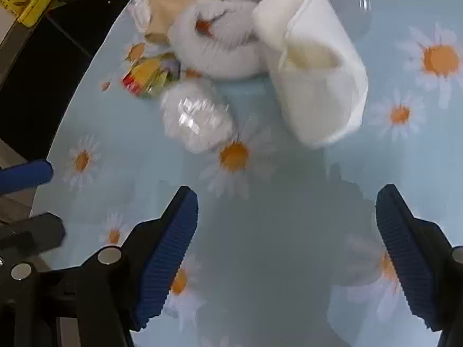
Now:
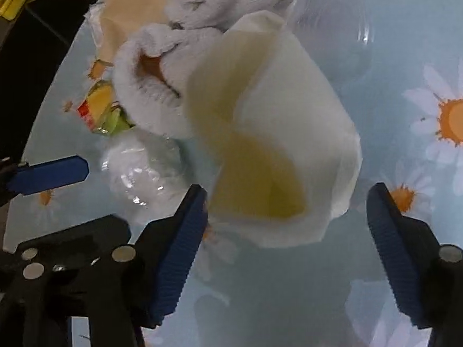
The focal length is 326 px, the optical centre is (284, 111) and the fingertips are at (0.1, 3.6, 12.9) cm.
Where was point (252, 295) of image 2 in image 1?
[285, 203]
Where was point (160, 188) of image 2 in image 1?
[211, 118]
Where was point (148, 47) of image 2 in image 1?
[204, 12]
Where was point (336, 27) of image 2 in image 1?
[343, 1]
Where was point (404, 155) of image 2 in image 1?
[399, 85]
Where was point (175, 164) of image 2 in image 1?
[220, 106]
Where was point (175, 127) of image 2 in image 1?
[227, 67]
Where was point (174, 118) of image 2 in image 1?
[225, 64]
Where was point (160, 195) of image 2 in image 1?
[210, 124]
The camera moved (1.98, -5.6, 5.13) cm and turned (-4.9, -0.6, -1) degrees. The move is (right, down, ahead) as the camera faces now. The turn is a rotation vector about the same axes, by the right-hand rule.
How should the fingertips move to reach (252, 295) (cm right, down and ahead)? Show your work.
Same point in image 1: (285, 203)
Lens distortion: too large to triangulate
Estimated depth ≈ 15.1 cm
Right of the camera ≈ -1.7 cm
Down from the camera ≈ 9.7 cm
Offset = (right, down, depth) - fingertips = (-1.7, 9.7, 15.1) - (0.1, 3.6, 12.9) = (-1.8, 6.1, 2.2) cm
Between the fingers? no
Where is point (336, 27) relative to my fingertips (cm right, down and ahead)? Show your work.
Same point in image 1: (343, 1)
Lens distortion: too large to triangulate
Estimated depth ≈ 15.4 cm
Right of the camera = (x - centre x) × depth / focal length = (336 - 284) × 15.4 / 326 = 2.5 cm
Down from the camera = (y - centre y) × depth / focal length = (27 - 111) × 15.4 / 326 = -4.0 cm
Offset = (right, down, depth) - fingertips = (2.5, -4.0, 15.4) - (0.1, 3.6, 12.9) = (2.4, -7.6, 2.5) cm
Between the fingers? no
